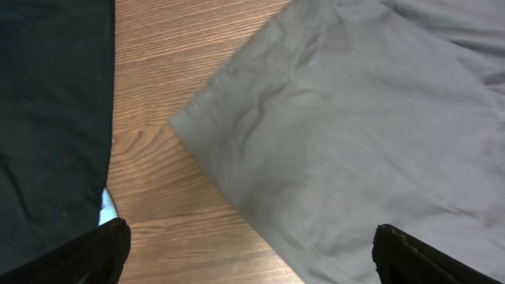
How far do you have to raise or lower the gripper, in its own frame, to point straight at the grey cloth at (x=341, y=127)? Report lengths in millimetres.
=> 58 millimetres down
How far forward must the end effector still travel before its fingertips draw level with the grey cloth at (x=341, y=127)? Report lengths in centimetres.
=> 24.2 centimetres
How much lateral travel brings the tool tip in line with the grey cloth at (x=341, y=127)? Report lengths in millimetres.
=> 116 millimetres to the right
